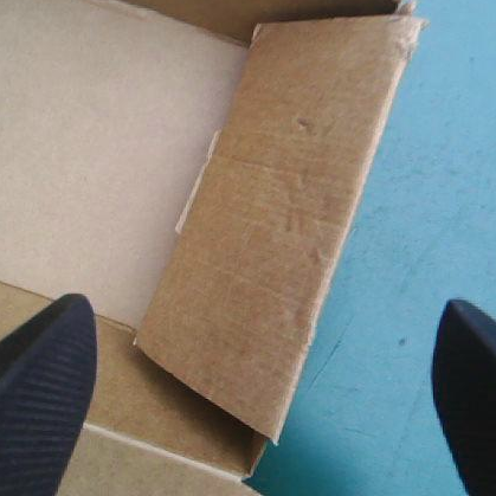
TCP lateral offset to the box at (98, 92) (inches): left 3.8
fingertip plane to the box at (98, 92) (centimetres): 23.9
